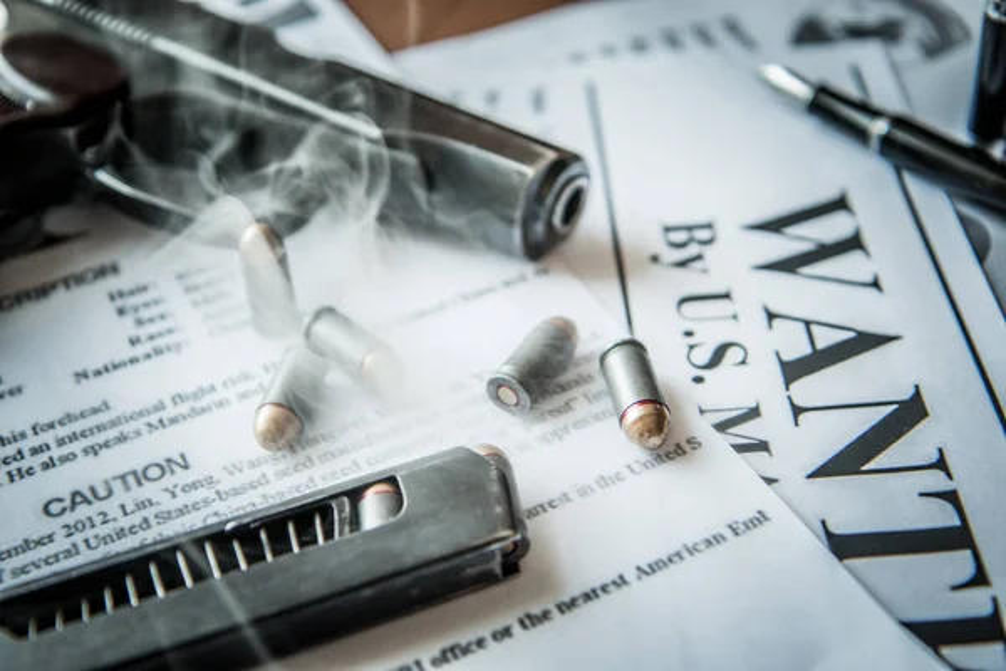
Please tell me the depth of the silver cartridge at (636, 393) as seen from the camera. In cm, please. ~31.1 centimetres
Judging from the image, how far is the silver cartridge at (636, 393) from the bullet at (269, 282)? In cm, please. ~8.3 centimetres
Say the depth of the bullet at (269, 282). In cm, please. ~32.8 centimetres
I want to know how far the surface at (711, 20) is from the camera. In cm, please. ~42.0 centimetres
